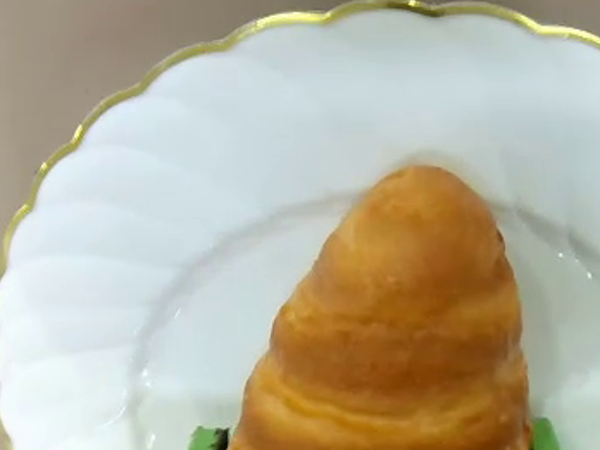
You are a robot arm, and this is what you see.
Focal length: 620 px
Give a pixel on the round white plate, and its distance along the optical axis in inches.
(x=142, y=238), 5.4 in
Where in the image can you see the bread?
(x=388, y=393)
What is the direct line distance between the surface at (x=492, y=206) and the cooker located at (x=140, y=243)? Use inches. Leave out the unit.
cooker not visible
How far is the surface at (x=369, y=307) from me, looking through this camera? Use inches. Leave out the unit.
4.3
